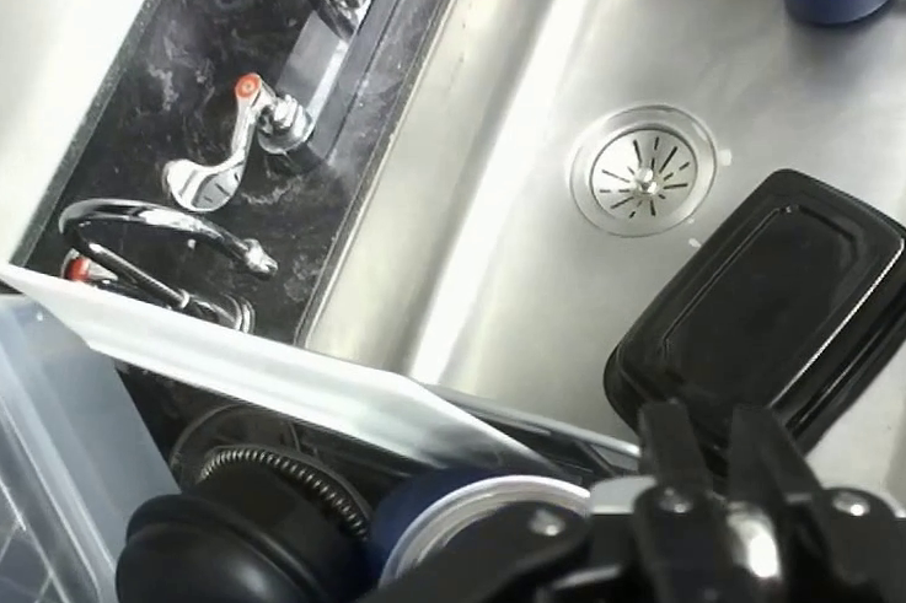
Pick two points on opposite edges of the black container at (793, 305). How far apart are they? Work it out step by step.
Physical size: about 14.9 cm
Edge pixels: (691, 261), (854, 398)
Size in pixels = sqrt((854 - 691)^2 + (398 - 261)^2) = 213 px
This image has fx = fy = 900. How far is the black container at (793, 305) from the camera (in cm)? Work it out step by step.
Distance from the camera = focal length * physical size / size in pixels = 900 * 14.9 / 213 = 63.0 cm
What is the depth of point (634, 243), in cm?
71.1
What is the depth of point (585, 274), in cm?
71.5
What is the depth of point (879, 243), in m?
0.604
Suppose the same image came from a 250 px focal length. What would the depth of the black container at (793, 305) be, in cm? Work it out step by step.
Distance from the camera = focal length * physical size / size in pixels = 250 * 14.9 / 213 = 17.5 cm
